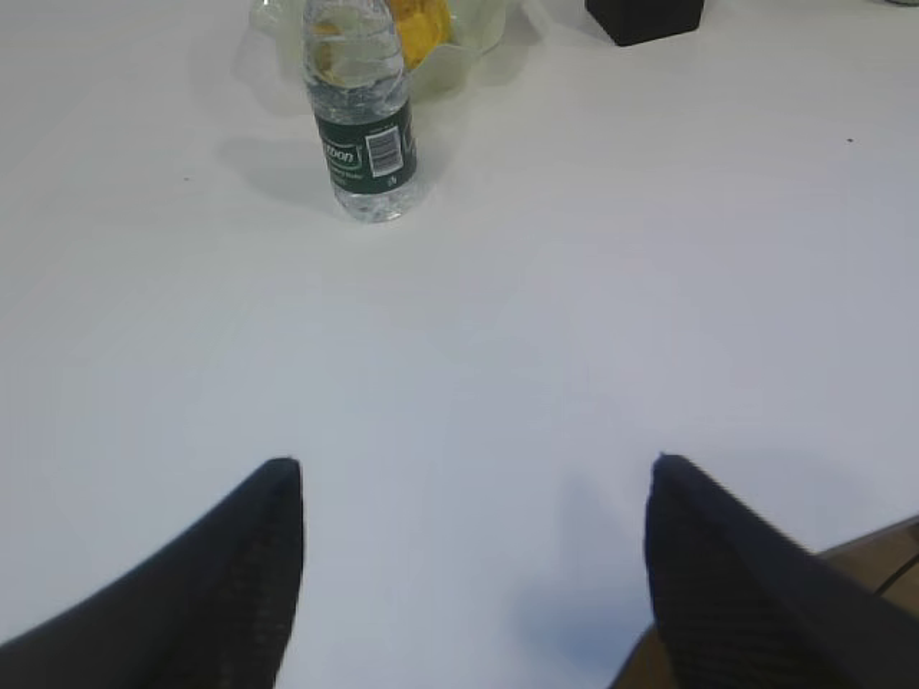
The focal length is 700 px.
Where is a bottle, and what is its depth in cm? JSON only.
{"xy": [355, 71], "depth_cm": 38.8}
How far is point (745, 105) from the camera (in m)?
0.532
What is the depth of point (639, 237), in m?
0.456
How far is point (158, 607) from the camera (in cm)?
7.5
